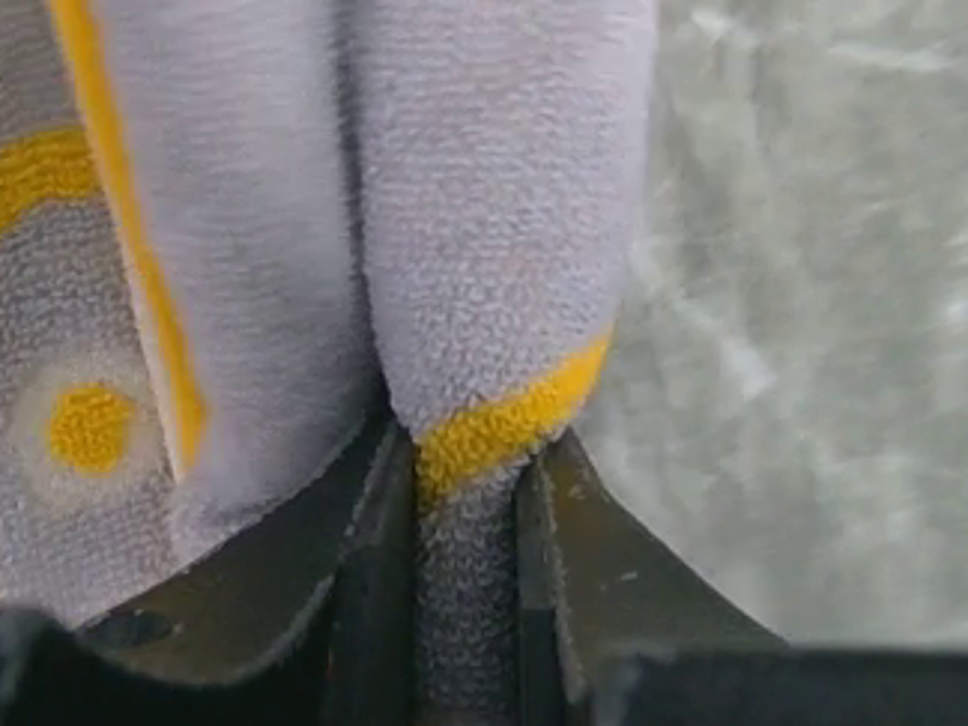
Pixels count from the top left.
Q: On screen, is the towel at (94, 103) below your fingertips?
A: No.
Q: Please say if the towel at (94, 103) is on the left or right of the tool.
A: Should be left.
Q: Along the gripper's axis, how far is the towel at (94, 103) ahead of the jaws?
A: About 1.0 centimetres along the axis.
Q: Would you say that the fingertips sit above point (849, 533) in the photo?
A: Yes.
